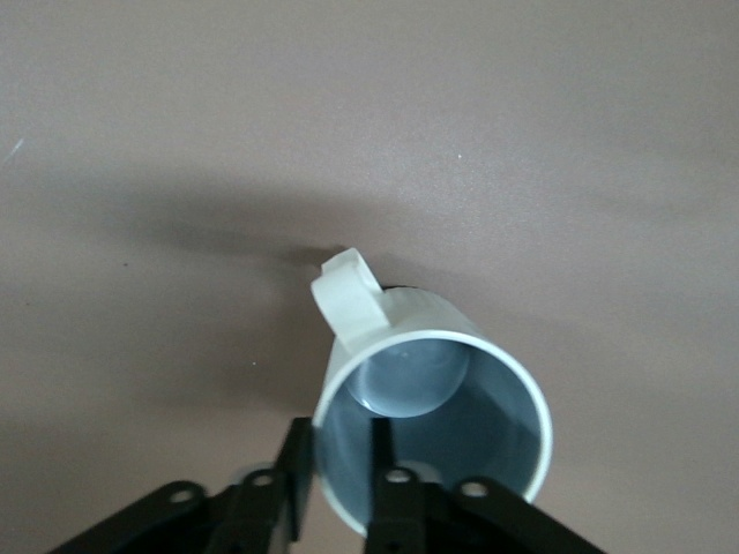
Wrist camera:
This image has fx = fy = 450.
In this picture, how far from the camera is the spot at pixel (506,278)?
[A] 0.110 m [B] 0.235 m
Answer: B
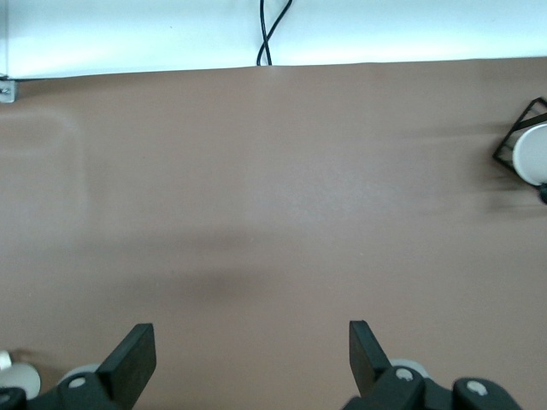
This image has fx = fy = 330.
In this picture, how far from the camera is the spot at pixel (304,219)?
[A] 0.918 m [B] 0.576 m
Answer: B
